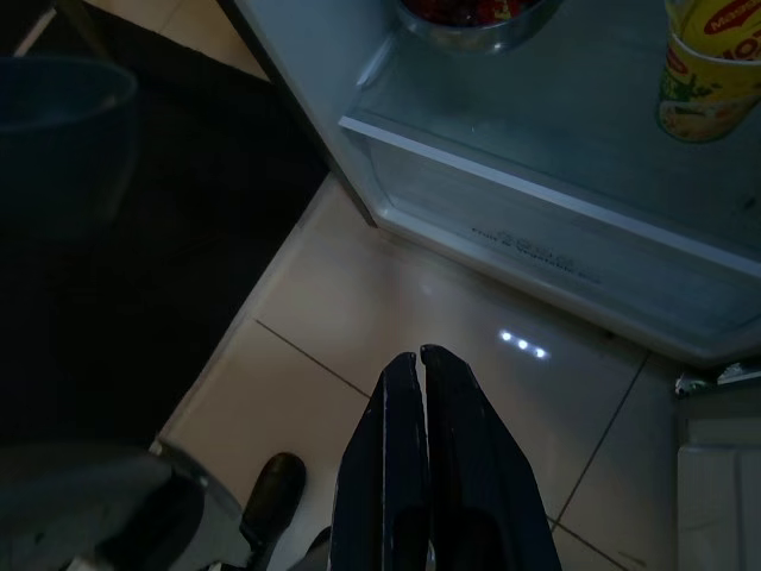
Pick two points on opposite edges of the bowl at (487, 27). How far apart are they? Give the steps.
Real size ~ 12.8 cm
Opposite edges: (404, 27), (542, 27)
Apparent size = 542 - 404 = 138 px
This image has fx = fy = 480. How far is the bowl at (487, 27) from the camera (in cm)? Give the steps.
Distance from the camera = focal length * real size / apparent size = 480 * 12.8 / 138 = 44.5 cm
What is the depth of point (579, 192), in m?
0.420
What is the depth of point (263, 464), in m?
0.732
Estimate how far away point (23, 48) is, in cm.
115.1
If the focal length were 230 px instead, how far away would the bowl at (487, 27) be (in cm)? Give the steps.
Distance from the camera = focal length * real size / apparent size = 230 * 12.8 / 138 = 21.3 cm
